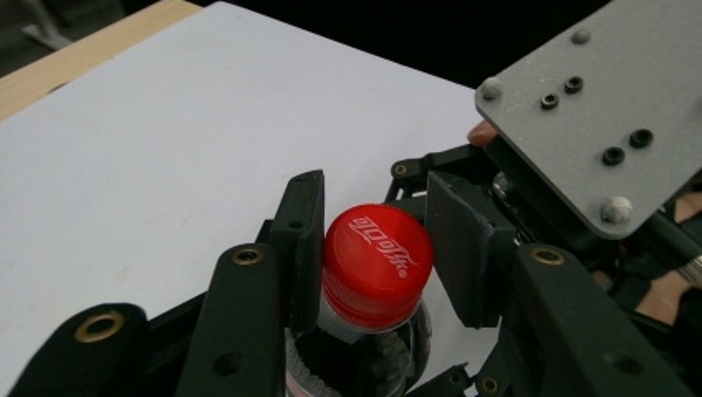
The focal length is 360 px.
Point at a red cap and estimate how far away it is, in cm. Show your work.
Position in the image: (378, 252)
Opposite edges: (375, 328), (381, 206)
Span in the image = sqrt((381 - 375)^2 + (328 - 206)^2) = 122 px
Real span ≈ 3.4 cm
Distance from the camera = focal length * real span / span in the image = 360 * 3.4 / 122 = 10.0 cm
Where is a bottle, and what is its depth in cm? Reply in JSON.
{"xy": [360, 358], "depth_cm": 12.9}
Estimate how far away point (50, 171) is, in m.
0.316
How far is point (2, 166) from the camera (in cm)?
31.3
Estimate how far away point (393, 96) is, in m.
0.441
